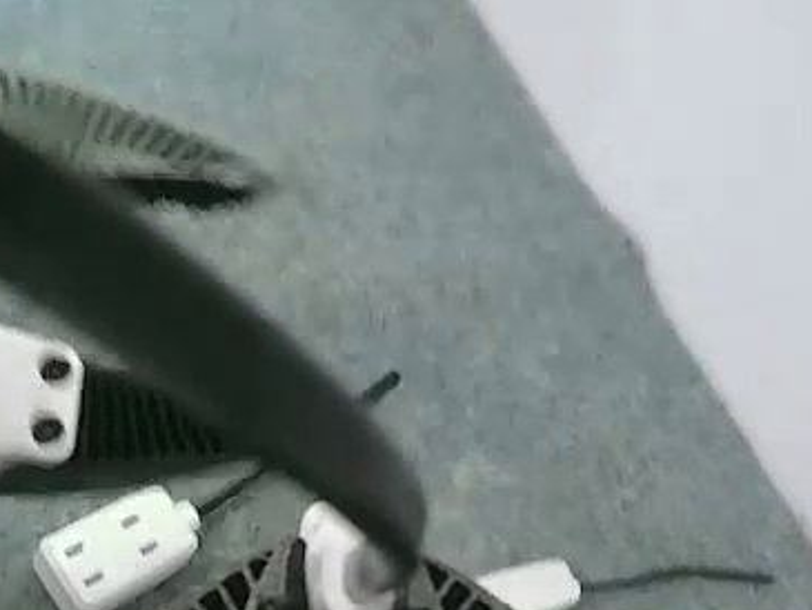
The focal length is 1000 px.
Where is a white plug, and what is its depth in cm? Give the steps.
Pixel: (132, 544)
Edge pixels: (46, 591), (194, 509)
Size in the image = sqrt((194 - 46)**2 + (591 - 509)**2) = 169 px
Real size ~ 5.6 cm
Distance from the camera = focal length * real size / size in the image = 1000 * 5.6 / 169 = 33.1 cm
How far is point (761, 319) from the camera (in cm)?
52.8
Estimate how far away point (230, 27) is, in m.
0.533
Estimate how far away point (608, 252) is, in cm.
57.3
